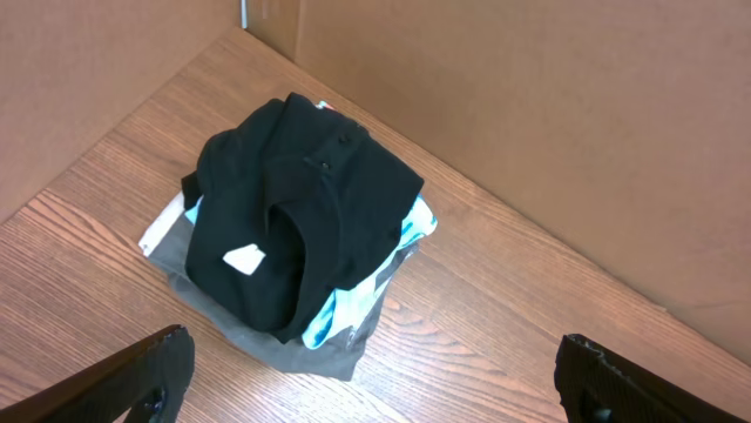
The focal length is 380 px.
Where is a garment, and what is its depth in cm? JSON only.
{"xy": [309, 192], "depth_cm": 34.5}
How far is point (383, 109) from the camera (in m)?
0.626
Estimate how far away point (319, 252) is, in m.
0.350
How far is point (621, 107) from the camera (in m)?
0.434
